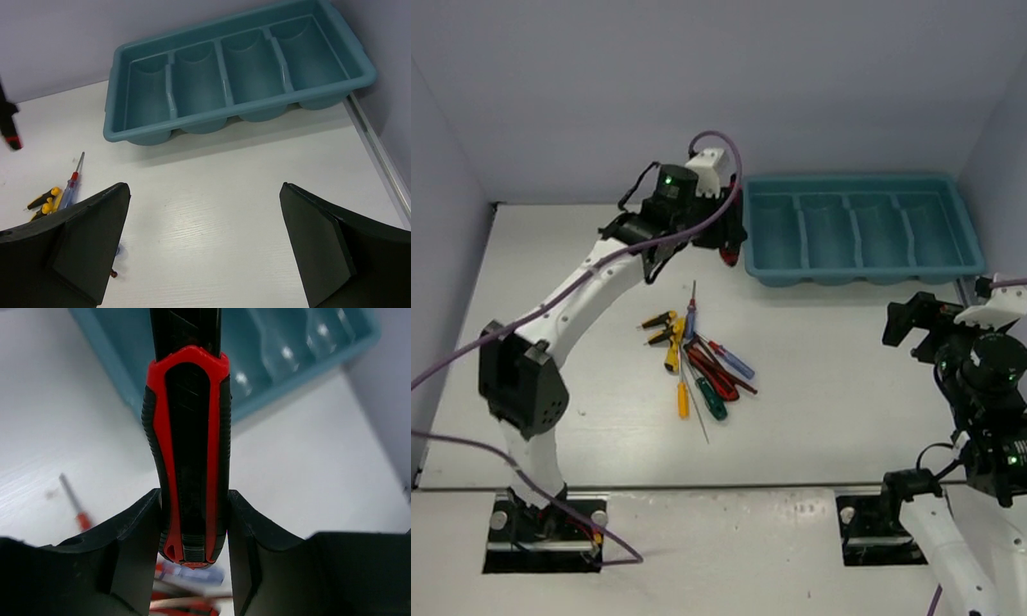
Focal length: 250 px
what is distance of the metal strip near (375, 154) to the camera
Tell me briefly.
The metal strip near (375, 154) sits about 46.3cm away.
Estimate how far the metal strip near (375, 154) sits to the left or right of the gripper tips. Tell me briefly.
From here, 31.8cm right.
